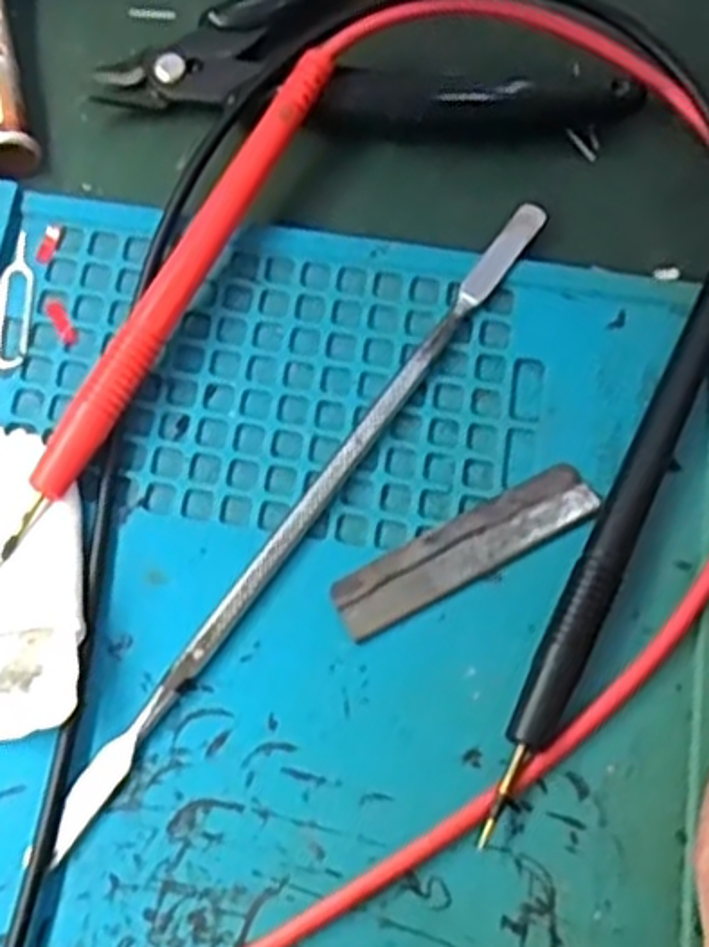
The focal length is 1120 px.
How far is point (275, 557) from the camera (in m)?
0.225
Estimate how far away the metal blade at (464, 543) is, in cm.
22.6
